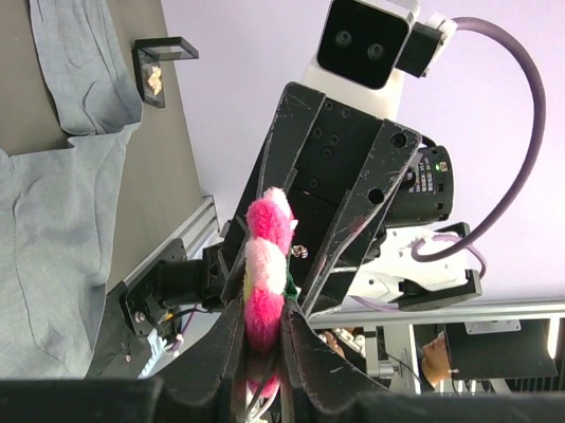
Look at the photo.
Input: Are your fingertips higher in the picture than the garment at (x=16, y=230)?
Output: No.
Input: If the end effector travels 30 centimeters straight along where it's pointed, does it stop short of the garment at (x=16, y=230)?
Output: no
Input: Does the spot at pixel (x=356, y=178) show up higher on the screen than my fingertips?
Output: Yes.
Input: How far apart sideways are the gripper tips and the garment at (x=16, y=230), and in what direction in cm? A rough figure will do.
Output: Estimate: 20 centimeters left.
